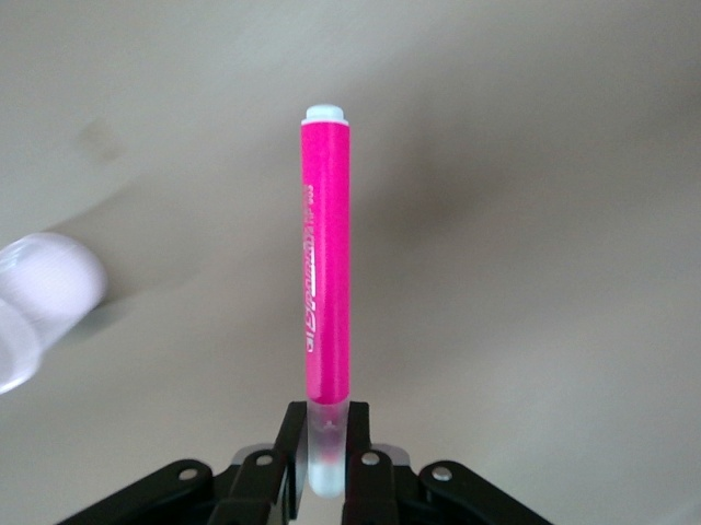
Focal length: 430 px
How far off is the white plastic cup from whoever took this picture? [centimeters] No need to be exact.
32 centimeters
